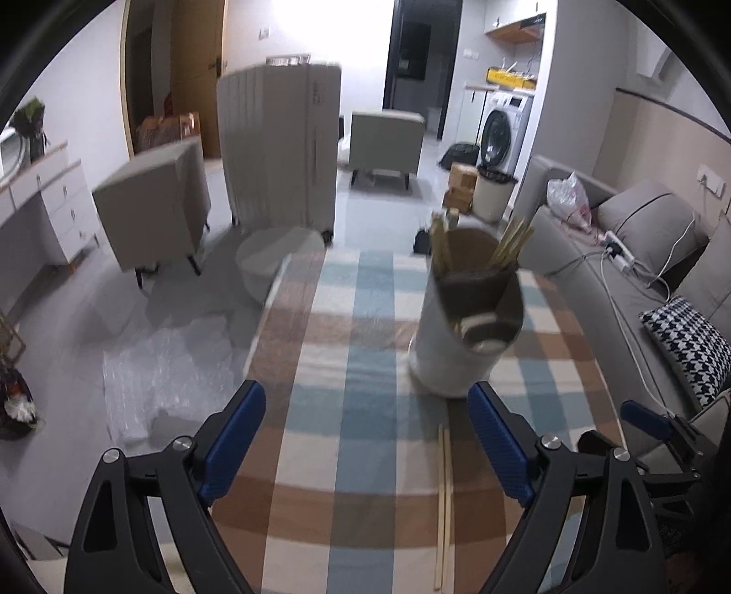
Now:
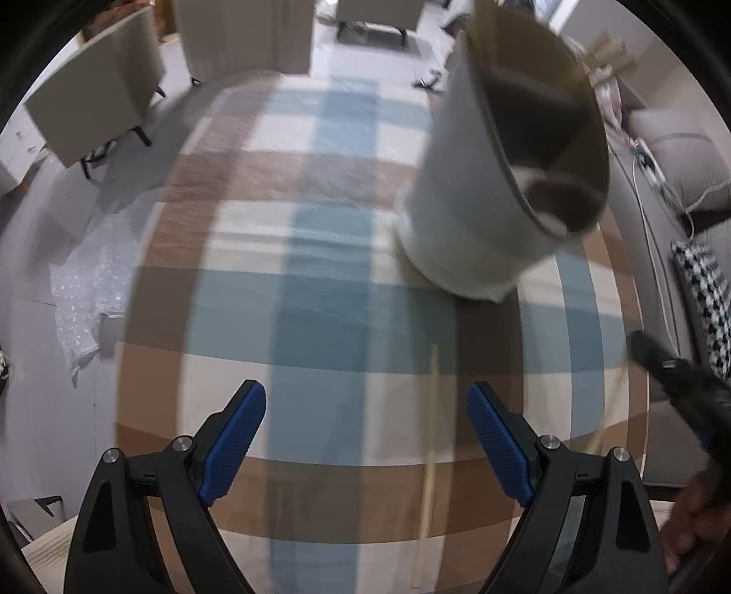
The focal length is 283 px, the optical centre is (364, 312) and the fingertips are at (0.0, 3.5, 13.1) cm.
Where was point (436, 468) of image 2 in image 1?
[444, 496]
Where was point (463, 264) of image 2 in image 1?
[446, 378]
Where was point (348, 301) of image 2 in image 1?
[384, 404]
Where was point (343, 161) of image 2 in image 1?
[375, 321]
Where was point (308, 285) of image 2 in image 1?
[359, 395]
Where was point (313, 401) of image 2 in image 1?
[365, 457]
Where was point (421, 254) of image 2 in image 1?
[423, 375]
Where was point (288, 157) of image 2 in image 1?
[340, 318]
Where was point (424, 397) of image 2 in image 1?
[433, 453]
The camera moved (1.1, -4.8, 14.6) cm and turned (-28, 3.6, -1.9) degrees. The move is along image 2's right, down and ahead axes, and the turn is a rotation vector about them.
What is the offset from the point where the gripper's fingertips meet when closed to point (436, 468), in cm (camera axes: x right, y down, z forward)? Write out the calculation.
In image 1: (444, 496)
Lens distortion: too large to triangulate
Depth: about 16.9 cm
Right of the camera: about 5.0 cm
Down from the camera: about 10.8 cm
Offset = (right, down, depth) - fingertips = (5.0, 10.8, 16.9) - (0.0, 3.5, 13.1) = (5.0, 7.3, 3.8) cm
Between the fingers? no
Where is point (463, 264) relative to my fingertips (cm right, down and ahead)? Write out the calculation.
In image 1: (446, 378)
Lens distortion: small
With the camera's turn undone = (446, 378) rotated by (28, -3.6, 1.9) degrees = (427, 239)
Parallax in x = 427 - 463 = -36 px
Pixels from centre = 427 - 364 = 63 px
Depth = (focal length * move right - pixels from centre * move ahead) / parallax = (283 * 1.1 - 63 * 14.6) / (-36) = (311.3 - 919.8) / (-36) = -608.5 / (-36) = 16.9 cm
Right of the camera: about 6.2 cm
Down from the camera: about -3.0 cm
Offset = (right, down, depth) - fingertips = (6.2, -3.0, 16.9) - (0.0, 3.5, 13.1) = (6.2, -6.5, 3.8) cm
Between the fingers? no
